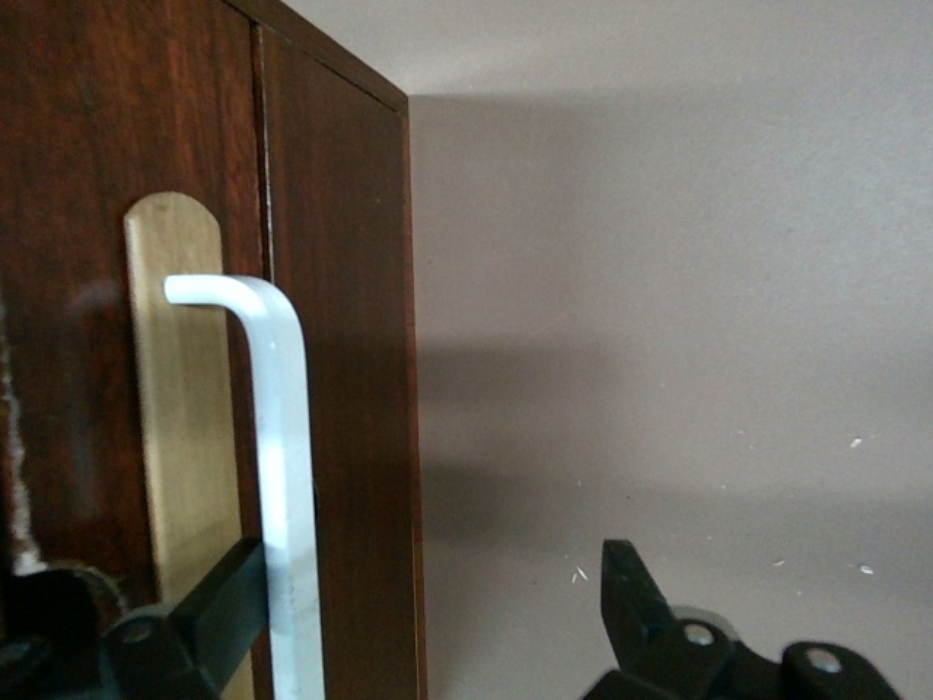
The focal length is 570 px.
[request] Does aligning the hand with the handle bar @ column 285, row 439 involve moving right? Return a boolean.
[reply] False
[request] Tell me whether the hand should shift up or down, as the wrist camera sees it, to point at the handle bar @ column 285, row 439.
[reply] Up
